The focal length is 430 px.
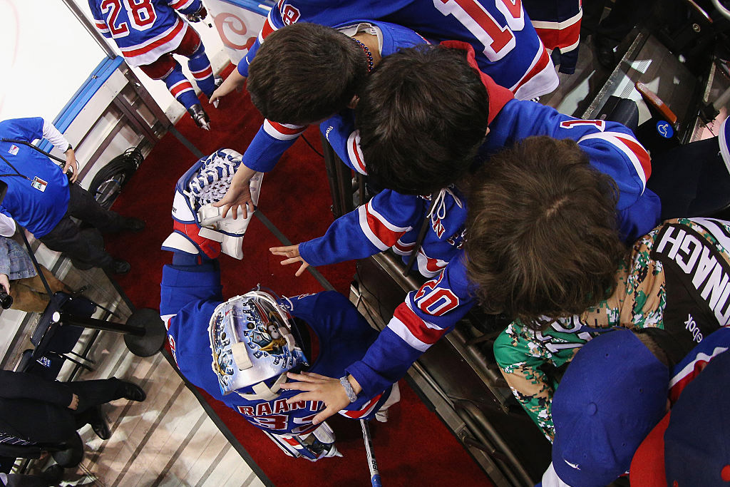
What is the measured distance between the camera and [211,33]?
3.27 m

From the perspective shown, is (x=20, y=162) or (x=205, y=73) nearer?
(x=20, y=162)

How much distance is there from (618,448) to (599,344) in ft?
0.64

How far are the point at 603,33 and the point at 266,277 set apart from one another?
254 cm

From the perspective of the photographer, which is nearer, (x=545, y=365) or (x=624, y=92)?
(x=545, y=365)

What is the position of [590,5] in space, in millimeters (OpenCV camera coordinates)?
(1332, -1406, 2514)

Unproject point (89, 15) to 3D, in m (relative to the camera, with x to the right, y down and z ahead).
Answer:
(-1.70, -1.41, 2.63)

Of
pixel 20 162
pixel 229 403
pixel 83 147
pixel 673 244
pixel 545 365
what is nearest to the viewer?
pixel 673 244

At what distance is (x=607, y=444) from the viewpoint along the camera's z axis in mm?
813

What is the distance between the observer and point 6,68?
9.25ft

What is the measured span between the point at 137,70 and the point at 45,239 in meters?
1.38

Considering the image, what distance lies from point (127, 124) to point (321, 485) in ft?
8.26

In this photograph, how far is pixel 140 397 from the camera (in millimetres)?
2439

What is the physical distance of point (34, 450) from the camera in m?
1.97

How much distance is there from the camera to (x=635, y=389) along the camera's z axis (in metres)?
0.80

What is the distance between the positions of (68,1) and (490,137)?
249cm

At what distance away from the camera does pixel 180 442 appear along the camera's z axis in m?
2.35

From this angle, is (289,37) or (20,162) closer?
(289,37)

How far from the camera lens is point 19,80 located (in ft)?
9.06

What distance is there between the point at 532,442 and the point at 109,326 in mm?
2060

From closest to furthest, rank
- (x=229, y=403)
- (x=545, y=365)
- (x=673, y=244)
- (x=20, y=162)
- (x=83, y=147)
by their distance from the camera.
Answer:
(x=673, y=244) → (x=545, y=365) → (x=229, y=403) → (x=20, y=162) → (x=83, y=147)

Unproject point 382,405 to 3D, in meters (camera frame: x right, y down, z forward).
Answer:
(0.08, 0.71, 1.86)

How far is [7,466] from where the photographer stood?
1952 millimetres
